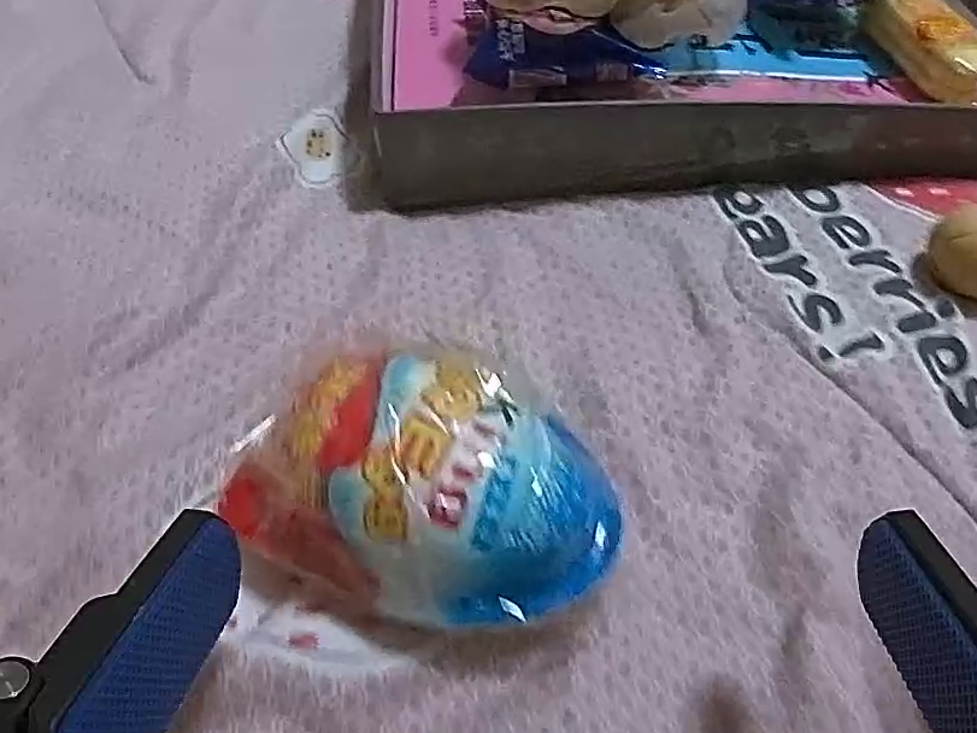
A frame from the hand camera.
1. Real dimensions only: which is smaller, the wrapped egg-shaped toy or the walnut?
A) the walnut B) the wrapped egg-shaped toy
A)
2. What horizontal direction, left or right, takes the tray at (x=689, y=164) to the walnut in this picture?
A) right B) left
A)
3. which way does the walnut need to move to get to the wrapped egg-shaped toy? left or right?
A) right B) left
B)
